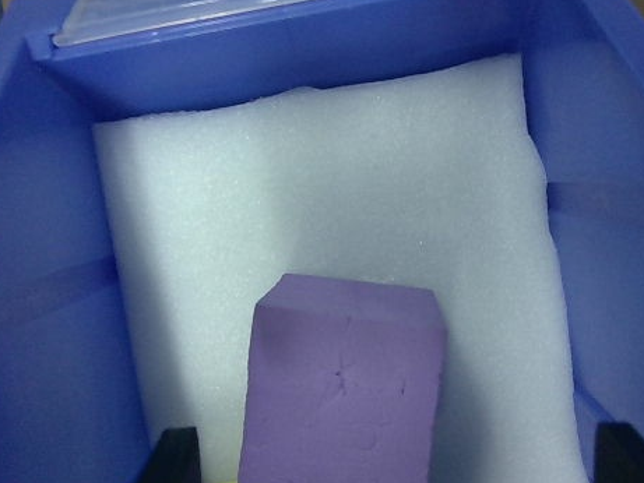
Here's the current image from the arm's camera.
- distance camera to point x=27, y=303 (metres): 0.203
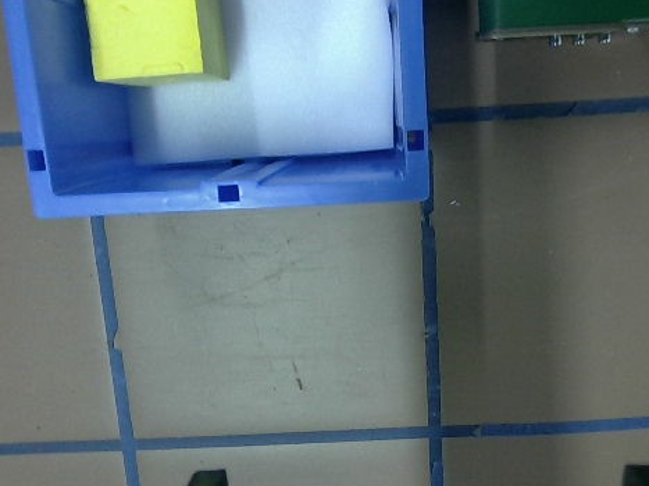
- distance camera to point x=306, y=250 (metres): 0.464
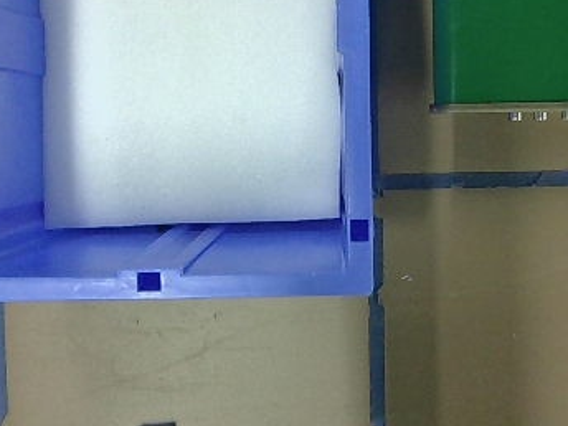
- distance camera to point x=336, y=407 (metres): 0.497
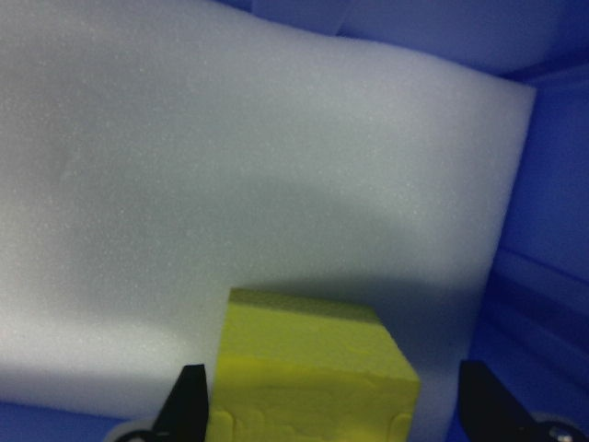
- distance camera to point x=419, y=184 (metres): 0.178
